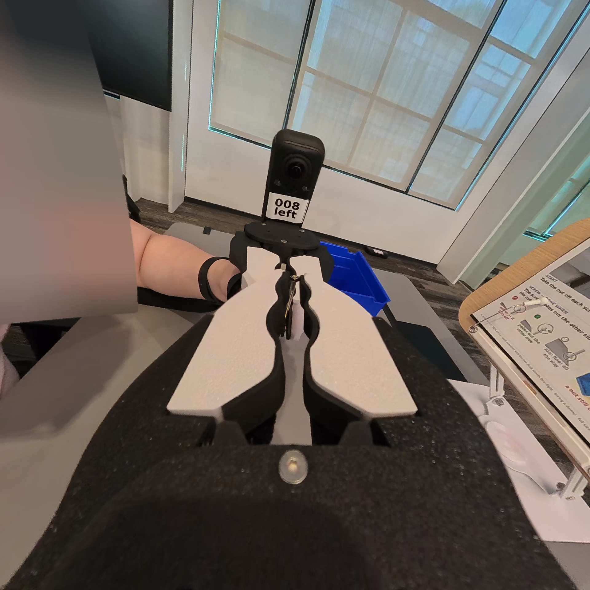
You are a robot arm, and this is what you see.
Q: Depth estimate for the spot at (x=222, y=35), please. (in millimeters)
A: 2050
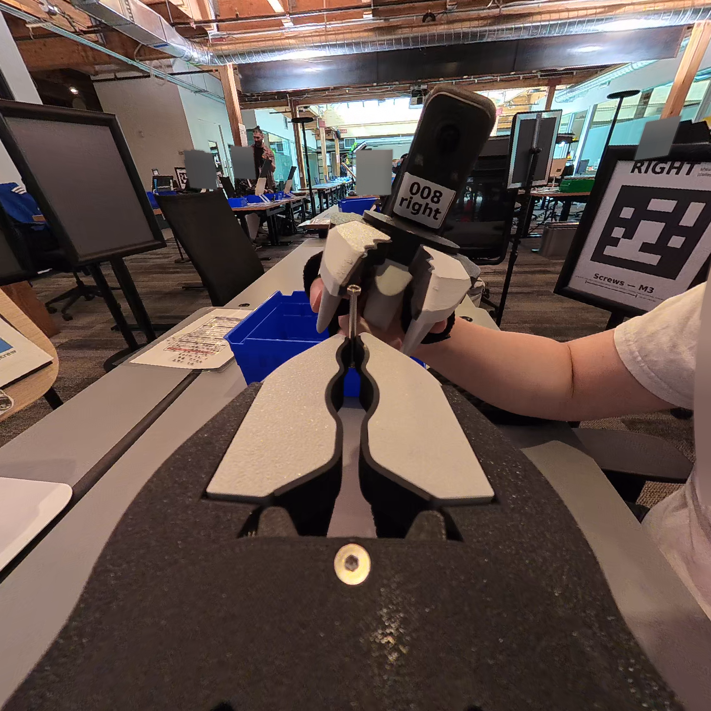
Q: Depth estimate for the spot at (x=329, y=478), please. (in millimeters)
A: 70
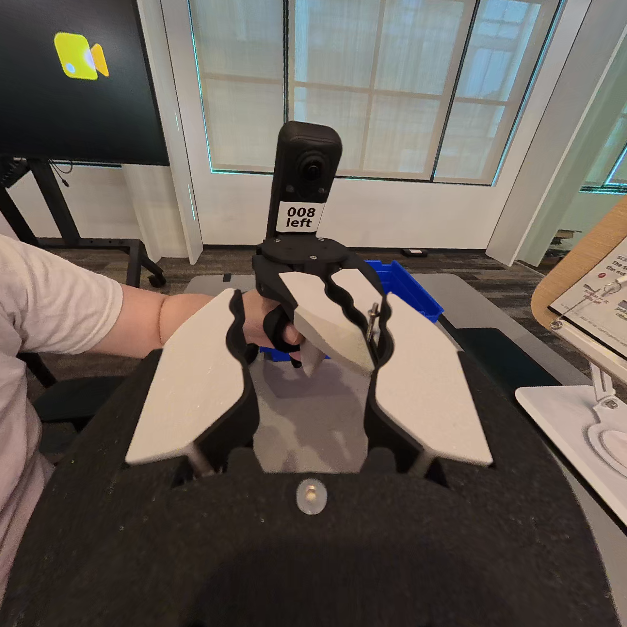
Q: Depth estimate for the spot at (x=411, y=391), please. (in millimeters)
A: 74
